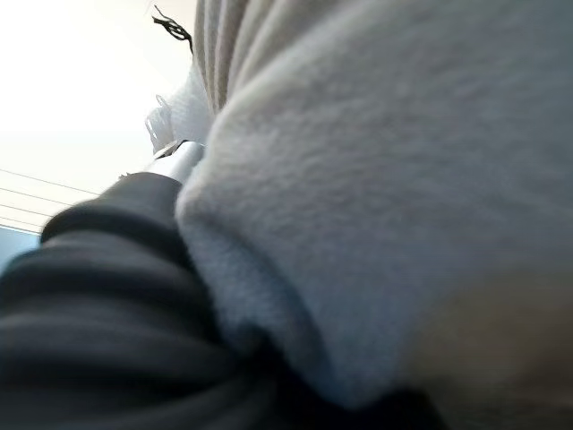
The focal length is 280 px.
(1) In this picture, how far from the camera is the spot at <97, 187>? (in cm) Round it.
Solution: 144 cm
